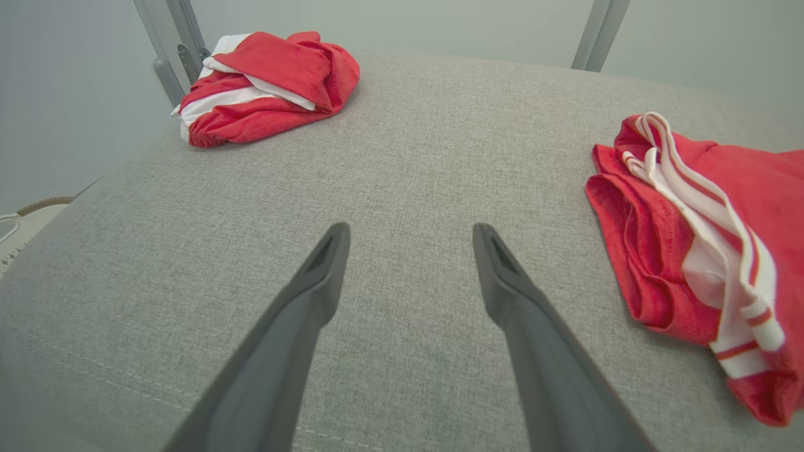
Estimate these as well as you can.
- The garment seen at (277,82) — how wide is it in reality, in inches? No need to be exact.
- approx. 4 inches
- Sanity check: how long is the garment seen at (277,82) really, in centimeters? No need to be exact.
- approx. 15 centimeters
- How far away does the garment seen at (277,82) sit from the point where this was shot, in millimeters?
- approx. 257 millimeters
